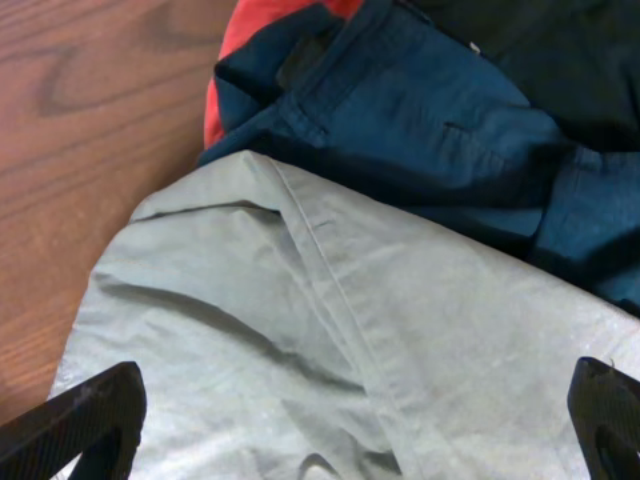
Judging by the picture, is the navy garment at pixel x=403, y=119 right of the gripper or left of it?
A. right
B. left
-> A. right
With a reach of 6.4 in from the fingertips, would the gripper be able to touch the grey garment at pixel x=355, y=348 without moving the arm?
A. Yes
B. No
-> A. Yes
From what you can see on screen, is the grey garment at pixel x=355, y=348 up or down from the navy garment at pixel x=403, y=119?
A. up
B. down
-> B. down
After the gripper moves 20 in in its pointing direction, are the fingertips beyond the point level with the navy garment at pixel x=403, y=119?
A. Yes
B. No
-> A. Yes
